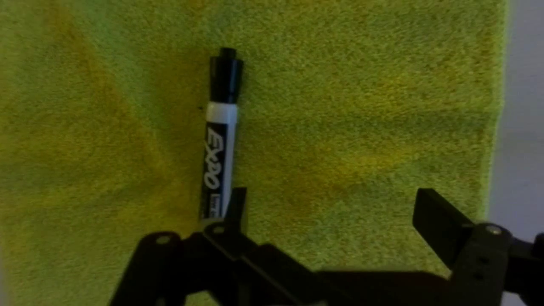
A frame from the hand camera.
Along the viewing direction, how far away is the spot at <346, 256>? Answer in millimeters. No need to be exact. Format: JSON Answer: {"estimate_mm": 193}
From this vantage point, how far off is the spot at <487, 148>? Answer in millimeters. No need to be exact. Format: JSON Answer: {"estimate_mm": 170}
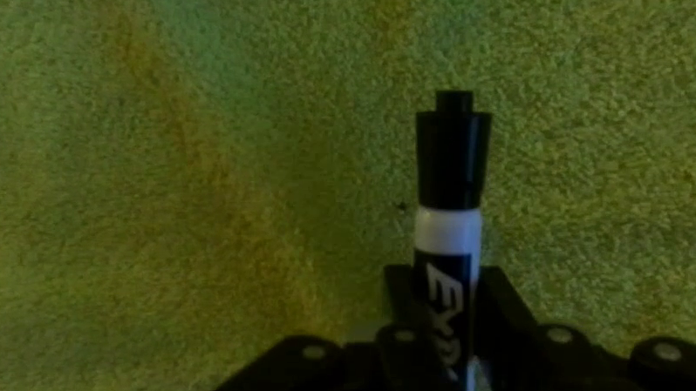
Along the viewing direction, how far away is the spot at <556, 165>? Answer in millimeters. No need to be exact. Format: JSON Answer: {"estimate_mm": 176}
From this vantage point, how far off is the spot at <24, 390>? Answer in millimeters. No need to be exact. Format: JSON Answer: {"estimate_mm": 219}
